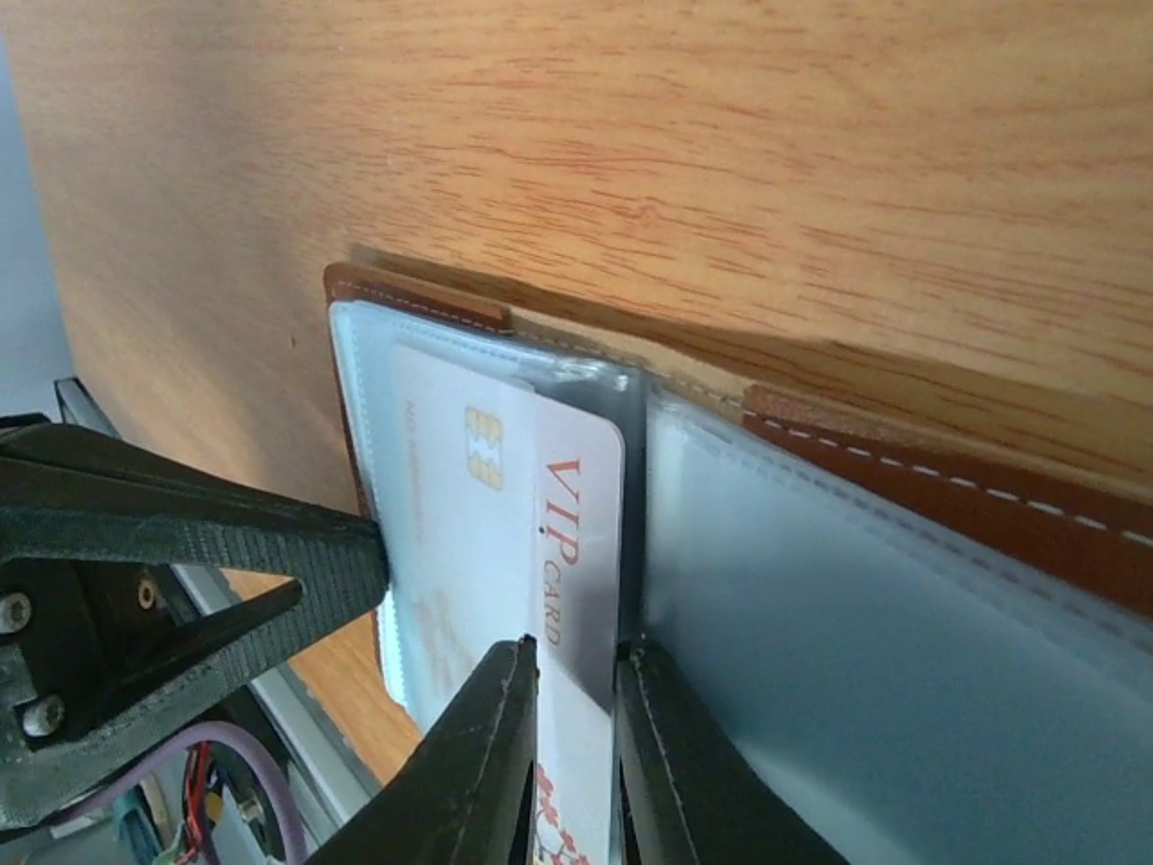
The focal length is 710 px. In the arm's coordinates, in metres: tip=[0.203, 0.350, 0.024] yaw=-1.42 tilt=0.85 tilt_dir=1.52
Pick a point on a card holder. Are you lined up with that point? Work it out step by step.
Card holder: pixel (907, 608)
Going straight down, the gripper lands at: (582, 674)
Offset right in the image ≈ 0.037 m
Offset up in the image ≈ 0.024 m
Image right, in the arm's axes = (cos(yaw), sin(yaw)) = (cos(-1.42), sin(-1.42)) = (0.150, -0.989)
Image up, in the arm's axes = (-sin(yaw), cos(yaw)) = (0.989, 0.150)
Move = offset right × image right + offset up × image up = 0.037 × (0.150, -0.989) + 0.024 × (0.989, 0.150) = (0.029, -0.033) m
Target = tip + move = (0.203, 0.350) + (0.029, -0.033) = (0.232, 0.317) m
Length of the move = √(0.029² + (-0.033)²) = 0.044 m
Lined up (within 0.02 m)? 0.044 ≥ 0.02, so no
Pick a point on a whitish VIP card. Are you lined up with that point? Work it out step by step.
Whitish VIP card: pixel (514, 473)
Going straight down, the gripper lands at: (582, 674)
Offset right in the image ≈ -0.014 m
Offset up in the image ≈ 0.025 m
Image right, in the arm's axes = (cos(yaw), sin(yaw)) = (cos(-1.42), sin(-1.42)) = (0.150, -0.989)
Image up, in the arm's axes = (-sin(yaw), cos(yaw)) = (0.989, 0.150)
Move = offset right × image right + offset up × image up = -0.014 × (0.150, -0.989) + 0.025 × (0.989, 0.150) = (0.023, 0.018) m
Target = tip + move = (0.203, 0.350) + (0.023, 0.018) = (0.226, 0.368) m
Length of the move = √(0.023² + 0.018²) = 0.029 m
Lined up (within 0.02 m)? 0.029 ≥ 0.02, so no
